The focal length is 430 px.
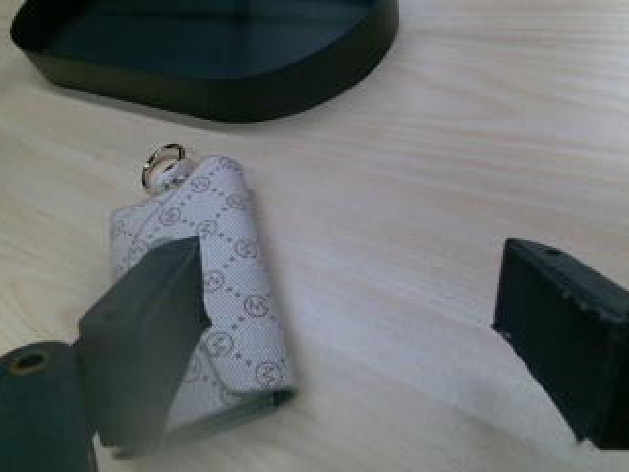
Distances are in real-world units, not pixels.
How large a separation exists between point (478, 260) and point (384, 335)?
4.5 centimetres

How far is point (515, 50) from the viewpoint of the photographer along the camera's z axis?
0.698 feet

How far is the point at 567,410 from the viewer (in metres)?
0.075

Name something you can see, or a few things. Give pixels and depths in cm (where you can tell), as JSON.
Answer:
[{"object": "small metal ring", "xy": [160, 166]}, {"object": "tray", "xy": [189, 93], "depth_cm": 22.7}, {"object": "pouch", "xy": [234, 266], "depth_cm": 15.2}]

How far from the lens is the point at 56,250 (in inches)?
8.39

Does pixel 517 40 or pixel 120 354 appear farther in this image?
pixel 517 40

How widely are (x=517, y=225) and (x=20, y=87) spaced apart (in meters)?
0.354

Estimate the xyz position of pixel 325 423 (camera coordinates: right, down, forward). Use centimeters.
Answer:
(0.4, 6.2, 14.0)

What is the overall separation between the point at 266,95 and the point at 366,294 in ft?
0.379

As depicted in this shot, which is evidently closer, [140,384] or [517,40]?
[140,384]

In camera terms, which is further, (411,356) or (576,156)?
(576,156)

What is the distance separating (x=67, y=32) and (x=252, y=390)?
0.358 meters

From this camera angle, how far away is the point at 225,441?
144 millimetres

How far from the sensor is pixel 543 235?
0.158 metres

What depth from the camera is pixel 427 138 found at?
19.5cm

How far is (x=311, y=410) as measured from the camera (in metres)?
0.144

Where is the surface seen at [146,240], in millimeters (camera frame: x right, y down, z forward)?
(-65, 2, 165)

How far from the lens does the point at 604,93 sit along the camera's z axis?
0.607 feet
